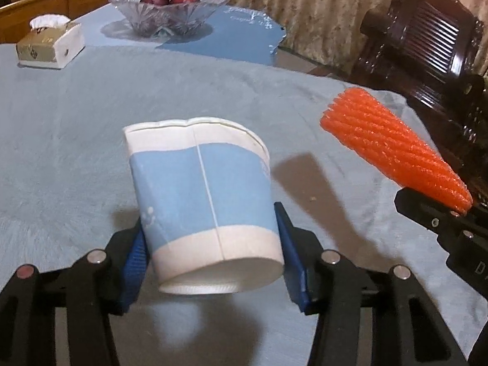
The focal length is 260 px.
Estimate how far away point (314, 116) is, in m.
0.31
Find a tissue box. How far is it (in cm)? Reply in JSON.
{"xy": [54, 40], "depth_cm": 33.5}
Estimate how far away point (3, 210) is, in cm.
16.7
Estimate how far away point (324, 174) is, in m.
0.25
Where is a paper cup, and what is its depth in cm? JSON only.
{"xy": [199, 173], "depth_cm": 9.6}
